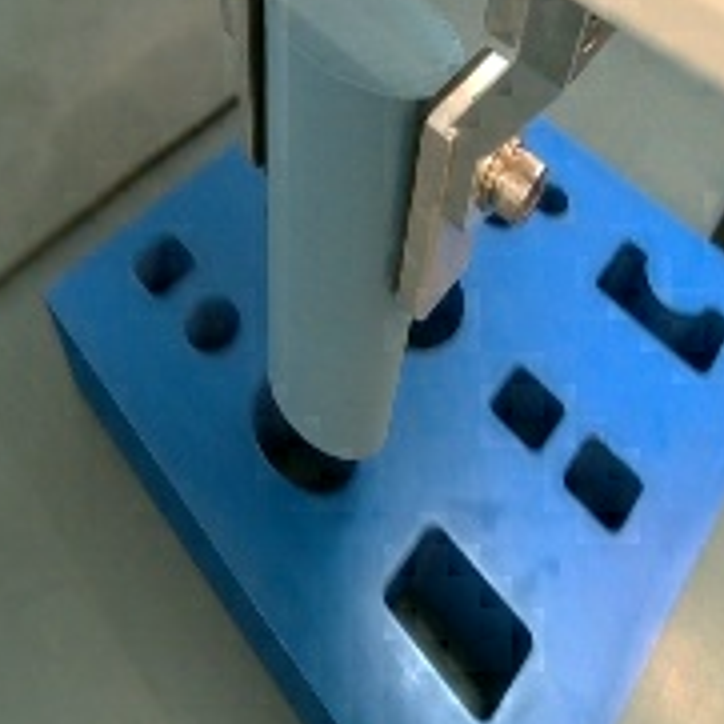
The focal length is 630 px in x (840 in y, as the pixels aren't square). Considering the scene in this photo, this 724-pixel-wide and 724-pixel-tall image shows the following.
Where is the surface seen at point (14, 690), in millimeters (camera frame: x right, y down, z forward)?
(-131, 93, 228)

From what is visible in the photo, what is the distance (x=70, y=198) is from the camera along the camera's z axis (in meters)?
0.328

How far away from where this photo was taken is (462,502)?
228 mm

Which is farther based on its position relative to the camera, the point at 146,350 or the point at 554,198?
the point at 554,198

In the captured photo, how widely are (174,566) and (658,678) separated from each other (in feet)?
0.640

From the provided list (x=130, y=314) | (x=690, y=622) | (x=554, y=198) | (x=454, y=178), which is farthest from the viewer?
(x=554, y=198)

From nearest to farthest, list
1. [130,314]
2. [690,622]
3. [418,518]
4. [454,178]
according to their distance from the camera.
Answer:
[454,178], [418,518], [130,314], [690,622]

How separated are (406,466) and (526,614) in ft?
0.177

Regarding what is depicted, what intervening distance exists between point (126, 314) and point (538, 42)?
19.4 centimetres

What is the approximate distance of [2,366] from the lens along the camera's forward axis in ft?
0.947

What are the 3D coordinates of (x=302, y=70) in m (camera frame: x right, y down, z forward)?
(-0.011, -0.041, 0.116)

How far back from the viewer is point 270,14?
0.122m

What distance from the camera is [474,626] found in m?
0.237

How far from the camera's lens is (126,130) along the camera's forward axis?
344 millimetres

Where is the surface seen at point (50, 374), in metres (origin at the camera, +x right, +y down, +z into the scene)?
(-0.150, 0.005, 0.289)

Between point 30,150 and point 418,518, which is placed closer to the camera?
point 418,518

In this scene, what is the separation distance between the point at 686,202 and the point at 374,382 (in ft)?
0.975

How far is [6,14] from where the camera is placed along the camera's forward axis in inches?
11.65

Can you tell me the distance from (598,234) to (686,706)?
14.9 centimetres

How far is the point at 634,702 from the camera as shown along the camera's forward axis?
25.3 centimetres

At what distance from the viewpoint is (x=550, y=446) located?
0.793ft

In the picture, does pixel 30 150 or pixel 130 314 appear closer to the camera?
pixel 130 314

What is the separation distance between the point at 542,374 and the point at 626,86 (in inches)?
9.82
